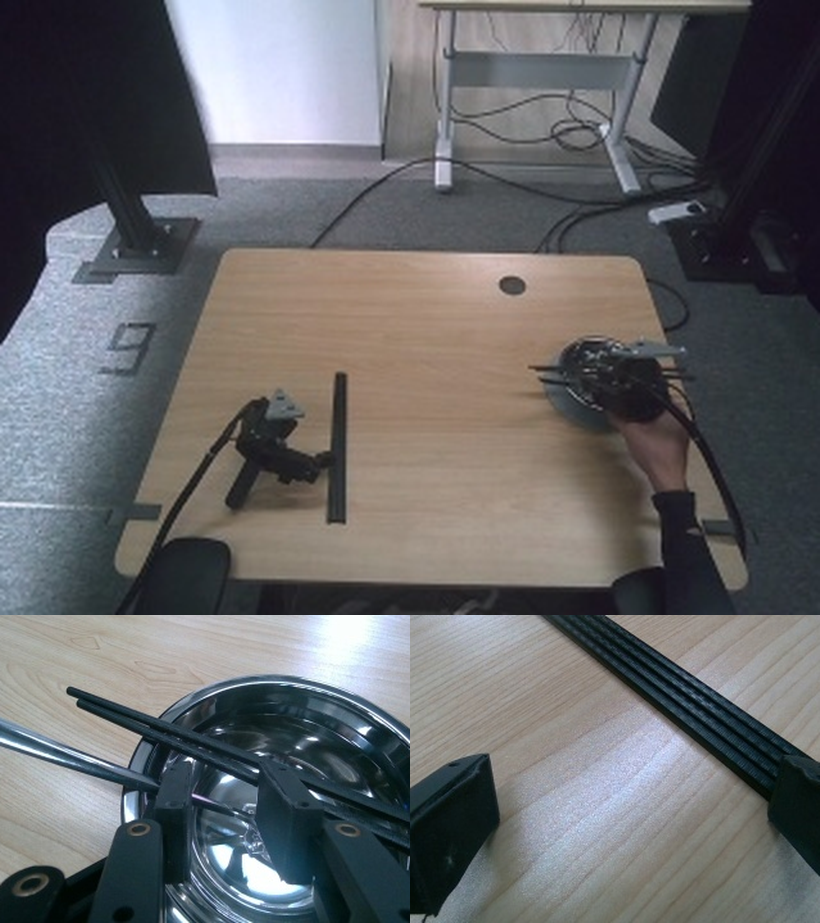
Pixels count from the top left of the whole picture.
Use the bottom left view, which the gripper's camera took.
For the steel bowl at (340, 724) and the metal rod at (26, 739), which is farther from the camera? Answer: steel bowl
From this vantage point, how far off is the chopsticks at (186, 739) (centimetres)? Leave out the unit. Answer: 10.4
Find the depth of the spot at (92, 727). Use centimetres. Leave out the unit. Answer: 19.2
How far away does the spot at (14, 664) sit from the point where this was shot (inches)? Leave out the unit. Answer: 8.9
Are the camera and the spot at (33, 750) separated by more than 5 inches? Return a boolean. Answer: False
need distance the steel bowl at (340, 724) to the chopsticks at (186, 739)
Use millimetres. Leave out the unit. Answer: 89
